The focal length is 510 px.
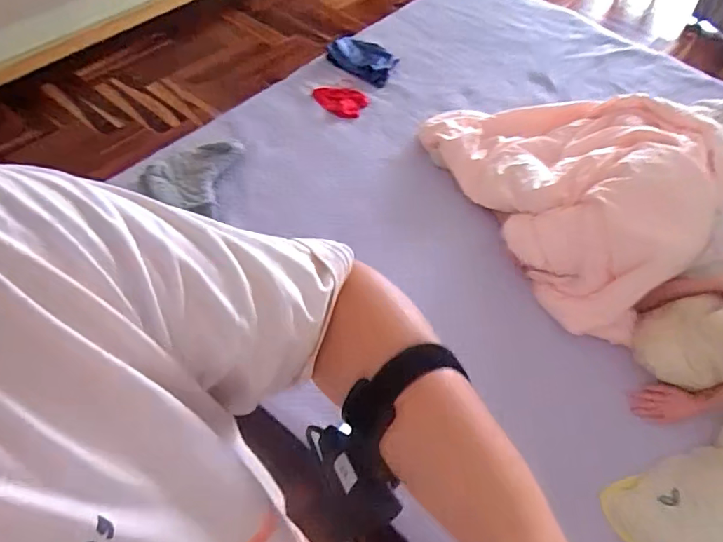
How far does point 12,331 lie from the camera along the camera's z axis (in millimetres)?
198

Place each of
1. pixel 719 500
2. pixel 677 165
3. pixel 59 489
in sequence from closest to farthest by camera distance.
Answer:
pixel 59 489 → pixel 719 500 → pixel 677 165

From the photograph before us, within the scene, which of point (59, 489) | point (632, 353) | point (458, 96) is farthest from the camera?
point (458, 96)

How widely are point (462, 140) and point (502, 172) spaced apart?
168mm

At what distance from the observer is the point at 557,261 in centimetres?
118.1

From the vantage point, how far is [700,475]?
2.974 feet

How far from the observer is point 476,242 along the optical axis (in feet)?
4.494

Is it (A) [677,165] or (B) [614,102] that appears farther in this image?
(B) [614,102]

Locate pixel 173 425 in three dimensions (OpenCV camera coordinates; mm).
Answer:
(-86, 72, 250)

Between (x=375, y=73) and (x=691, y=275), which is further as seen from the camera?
(x=375, y=73)

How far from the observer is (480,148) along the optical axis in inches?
56.25

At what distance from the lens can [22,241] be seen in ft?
0.689

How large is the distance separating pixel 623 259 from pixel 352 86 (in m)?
1.097

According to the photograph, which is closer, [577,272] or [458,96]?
[577,272]

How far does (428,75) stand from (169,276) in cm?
172.8

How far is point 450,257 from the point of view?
4.677 feet

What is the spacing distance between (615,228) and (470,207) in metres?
0.431

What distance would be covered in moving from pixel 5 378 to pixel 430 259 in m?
1.310

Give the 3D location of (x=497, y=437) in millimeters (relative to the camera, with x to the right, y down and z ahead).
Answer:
(74, 88, 269)

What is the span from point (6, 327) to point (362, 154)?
1.447 m

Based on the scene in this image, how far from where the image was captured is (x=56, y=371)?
0.684 feet

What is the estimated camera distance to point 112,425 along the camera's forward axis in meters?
0.226

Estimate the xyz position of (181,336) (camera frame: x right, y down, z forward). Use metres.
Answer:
(-0.089, 0.033, 0.271)
